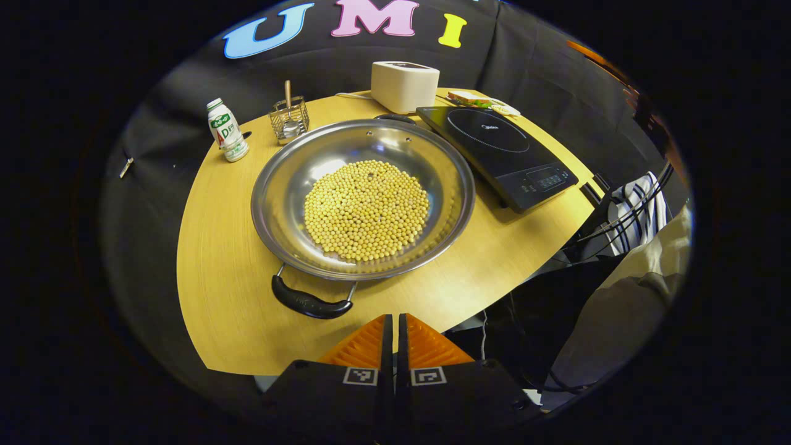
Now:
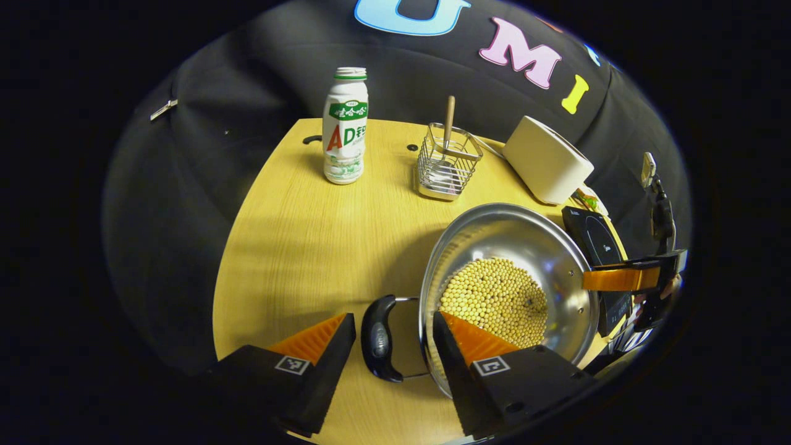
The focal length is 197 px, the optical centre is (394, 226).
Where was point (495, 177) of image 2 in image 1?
[355, 113]
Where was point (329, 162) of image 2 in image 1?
[224, 151]
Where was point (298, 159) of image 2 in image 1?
[215, 159]
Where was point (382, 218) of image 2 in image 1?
[255, 167]
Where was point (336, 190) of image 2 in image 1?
[234, 165]
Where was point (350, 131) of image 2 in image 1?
[224, 130]
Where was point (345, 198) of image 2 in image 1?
[240, 167]
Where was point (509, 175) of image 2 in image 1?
[373, 108]
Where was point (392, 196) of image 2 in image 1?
[263, 154]
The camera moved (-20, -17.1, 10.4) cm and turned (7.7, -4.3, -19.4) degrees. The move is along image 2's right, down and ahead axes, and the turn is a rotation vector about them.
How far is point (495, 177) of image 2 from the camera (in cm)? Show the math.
In image 1: (355, 113)
Lens distortion: too large to triangulate
Depth by eye: about 40.8 cm
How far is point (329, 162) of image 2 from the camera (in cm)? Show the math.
In image 1: (224, 151)
Lens distortion: too large to triangulate
Depth by eye: about 26.2 cm
